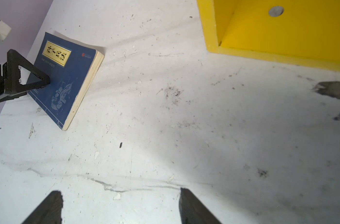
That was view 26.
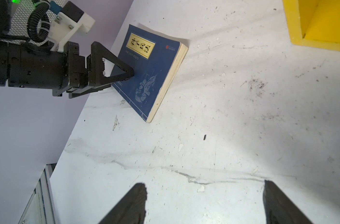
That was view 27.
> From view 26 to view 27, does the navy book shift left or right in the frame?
right
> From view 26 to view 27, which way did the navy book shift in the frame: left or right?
right
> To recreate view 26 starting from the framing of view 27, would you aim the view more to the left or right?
right
